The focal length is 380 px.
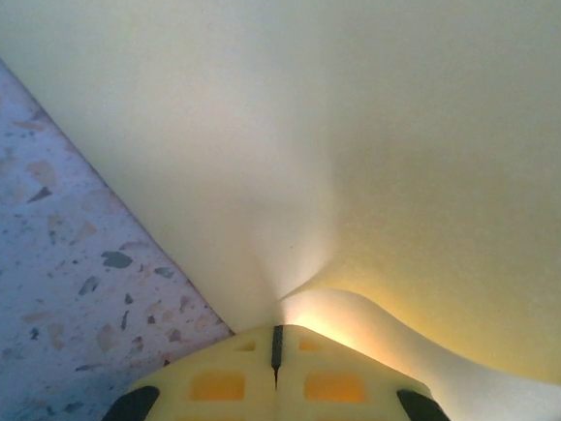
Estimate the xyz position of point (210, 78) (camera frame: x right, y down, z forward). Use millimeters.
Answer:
(-12, -22, 62)

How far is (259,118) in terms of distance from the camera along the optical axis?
0.071m

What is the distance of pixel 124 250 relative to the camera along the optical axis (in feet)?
0.209

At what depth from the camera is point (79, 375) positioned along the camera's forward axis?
6.5cm

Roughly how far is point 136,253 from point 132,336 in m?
0.017

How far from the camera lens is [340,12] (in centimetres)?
6.9

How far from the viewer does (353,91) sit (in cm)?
7.9

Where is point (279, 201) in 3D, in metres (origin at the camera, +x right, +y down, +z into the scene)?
(0.000, -0.002, 0.080)

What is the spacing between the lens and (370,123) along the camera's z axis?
0.273 feet

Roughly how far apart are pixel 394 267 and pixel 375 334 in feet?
0.065

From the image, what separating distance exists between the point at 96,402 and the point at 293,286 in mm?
46

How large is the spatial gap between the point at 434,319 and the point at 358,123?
55 millimetres

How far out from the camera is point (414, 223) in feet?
0.301

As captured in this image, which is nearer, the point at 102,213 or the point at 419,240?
the point at 102,213

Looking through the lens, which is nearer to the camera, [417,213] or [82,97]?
[82,97]

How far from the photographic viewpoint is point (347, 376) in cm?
6.9

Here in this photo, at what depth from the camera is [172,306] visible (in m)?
0.073

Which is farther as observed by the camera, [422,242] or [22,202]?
[422,242]

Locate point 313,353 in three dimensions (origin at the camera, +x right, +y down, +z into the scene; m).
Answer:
(0.007, 0.028, 0.075)

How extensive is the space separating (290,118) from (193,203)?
25 mm

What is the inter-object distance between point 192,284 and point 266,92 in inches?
1.57
